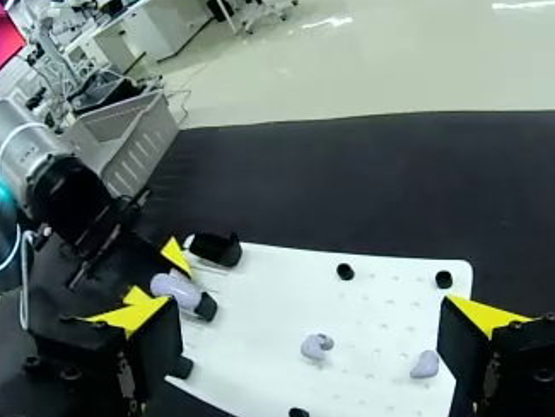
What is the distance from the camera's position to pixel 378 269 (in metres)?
0.280

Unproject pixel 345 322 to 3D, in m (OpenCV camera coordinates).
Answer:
(0.051, 0.088, 0.266)

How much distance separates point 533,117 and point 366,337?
27.0 centimetres

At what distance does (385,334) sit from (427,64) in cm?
178.1

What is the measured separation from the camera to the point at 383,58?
186.0 cm

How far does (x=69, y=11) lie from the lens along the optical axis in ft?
7.377

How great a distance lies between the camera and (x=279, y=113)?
1980mm

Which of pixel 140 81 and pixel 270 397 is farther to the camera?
pixel 140 81

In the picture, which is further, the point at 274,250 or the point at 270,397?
the point at 274,250

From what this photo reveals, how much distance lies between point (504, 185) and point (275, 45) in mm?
2707

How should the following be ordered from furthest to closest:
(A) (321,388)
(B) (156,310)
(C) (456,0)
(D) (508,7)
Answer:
(C) (456,0)
(D) (508,7)
(A) (321,388)
(B) (156,310)

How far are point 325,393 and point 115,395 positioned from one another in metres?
0.201

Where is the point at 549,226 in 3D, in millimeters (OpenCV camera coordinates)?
(211, 19, 226)

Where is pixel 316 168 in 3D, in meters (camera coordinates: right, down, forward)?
(0.042, -0.043, 0.389)

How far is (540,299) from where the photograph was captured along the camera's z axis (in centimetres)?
20.1

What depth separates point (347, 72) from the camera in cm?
193.3

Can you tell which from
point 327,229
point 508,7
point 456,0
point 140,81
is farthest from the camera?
point 140,81

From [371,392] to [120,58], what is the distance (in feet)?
15.946

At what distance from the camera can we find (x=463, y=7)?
184.1 cm

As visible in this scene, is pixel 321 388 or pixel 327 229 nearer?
pixel 321 388

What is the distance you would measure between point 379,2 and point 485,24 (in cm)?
100.0

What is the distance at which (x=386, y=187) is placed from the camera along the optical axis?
1.083 ft

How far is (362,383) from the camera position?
230 millimetres
